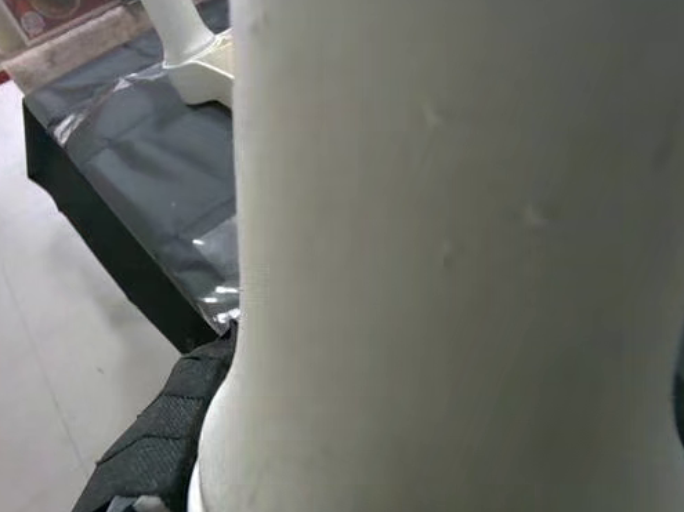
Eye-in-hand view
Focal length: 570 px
Judging from the image, how far is the leg at [469, 272] from the surface at [299, 360]?
A: 1 centimetre
B: 2 centimetres
Answer: B
What is the depth value of the surface at [152, 195]?
A: 22 centimetres
B: 38 centimetres
C: 67 centimetres
Answer: B
Where along the depth axis is the surface at [154, 447], counting from the camera?
A: 7 centimetres
B: 4 centimetres
Answer: A
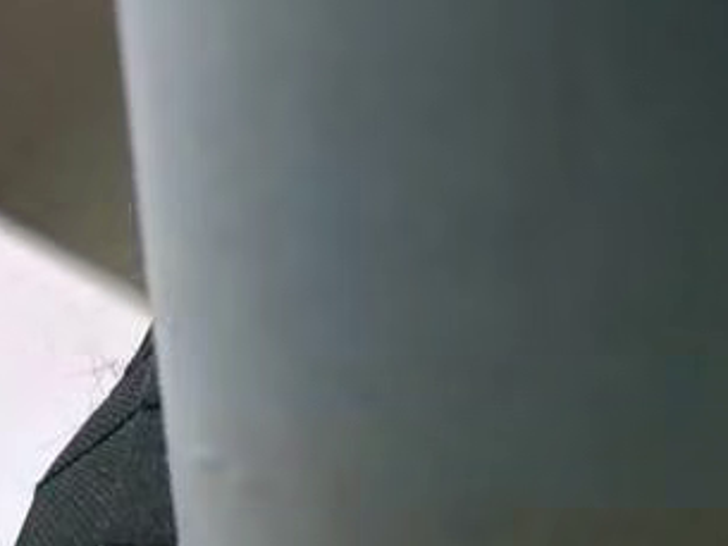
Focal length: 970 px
Judging from the image, how far is the surface at [330, 206] from the surface at [595, 492]?
A: 9 centimetres
B: 4 centimetres
C: 2 centimetres
D: 19 centimetres
Answer: C
What is the depth value of the leg at [552, 67]?
A: 1 centimetre
B: 2 centimetres
C: 4 centimetres
Answer: C
Where along the depth axis is the surface at [349, 56], counting from the camera?
A: 4 centimetres
B: 8 centimetres
C: 15 centimetres
D: 2 centimetres
Answer: A
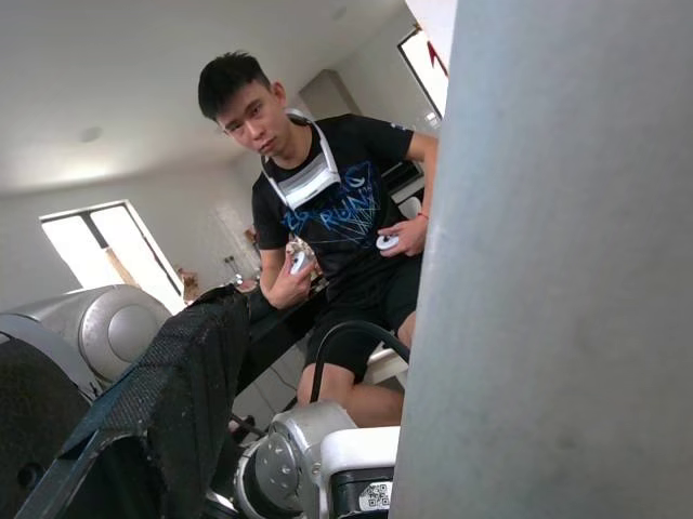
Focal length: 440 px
Judging from the image, how far is the surface at [337, 175] from the seated person at [335, 237]?
A: 30 centimetres
B: 15 centimetres
Answer: B
What is the depth value of the surface at [432, 233]?
A: 10 centimetres
B: 5 centimetres
Answer: B
Where along the depth axis is the surface at [509, 313], counting from the camera?
A: 4 centimetres
B: 7 centimetres
C: 12 centimetres
Answer: A
